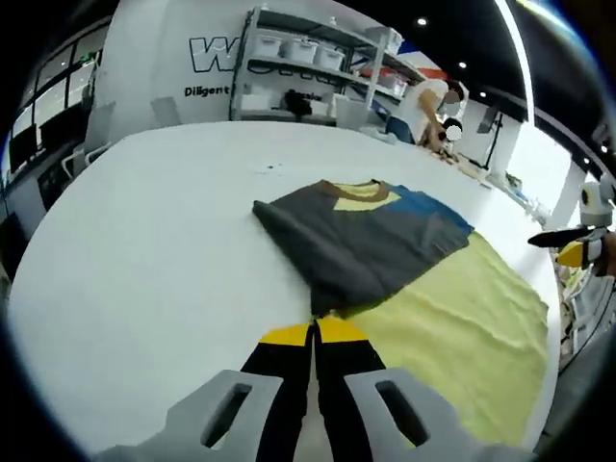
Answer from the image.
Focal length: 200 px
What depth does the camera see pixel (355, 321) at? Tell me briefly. Pixel (355, 321) is at a depth of 135 mm.
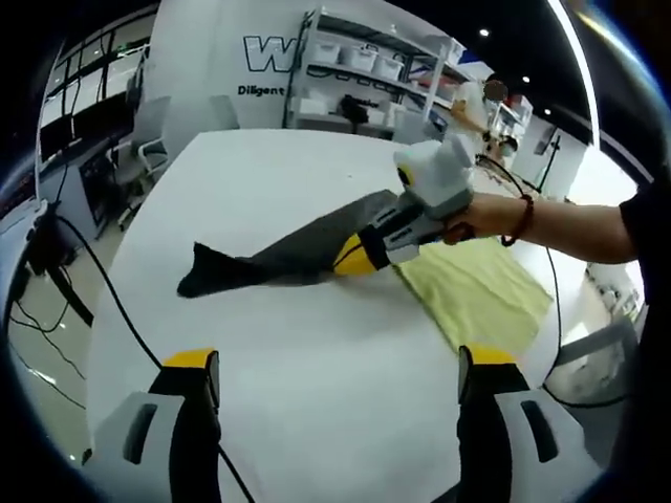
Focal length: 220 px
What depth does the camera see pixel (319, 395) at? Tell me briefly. Pixel (319, 395) is at a depth of 162 mm.
